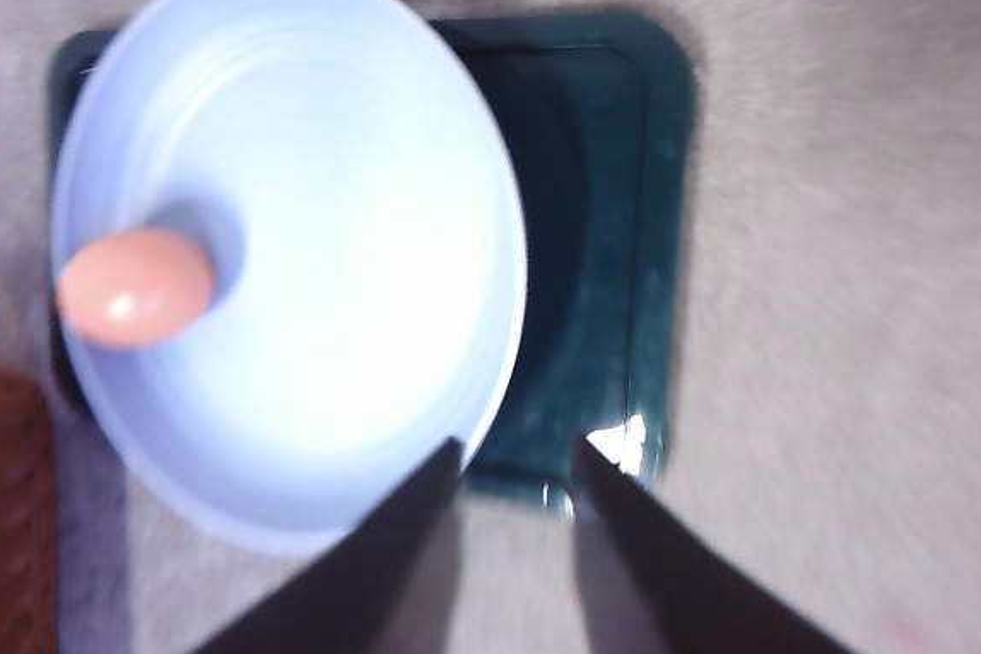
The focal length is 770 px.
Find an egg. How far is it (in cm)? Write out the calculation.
Position in the image: (135, 286)
Endpoints: (121, 233), (149, 344)
Size in pixels = √((149 - 121)² + (344 - 233)²) = 114 px
True size ≈ 4.1 cm
Depth = focal length × true size / size in pixels = 770 × 4.1 / 114 = 27.7 cm
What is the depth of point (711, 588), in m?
0.078
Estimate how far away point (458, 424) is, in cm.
25.0
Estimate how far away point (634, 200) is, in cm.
24.1
